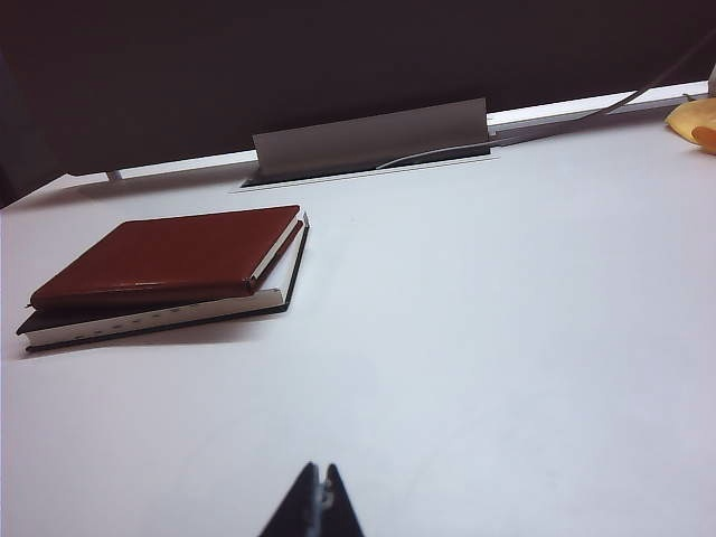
Based on this photo, what's the distance between the spot at pixel (261, 247) and the spot at pixel (386, 56) in mm? Tell me briefly.
Answer:
approx 436 millimetres
In terms of distance to the camera, which is greater: the spot at pixel (261, 247) or the spot at pixel (527, 134)? Tell me briefly.
Answer:
Looks like the spot at pixel (527, 134).
Find the distance between the spot at pixel (451, 172) and the spot at pixel (679, 224). Report lengths in mm. Tell me briefly.
Answer:
281 millimetres
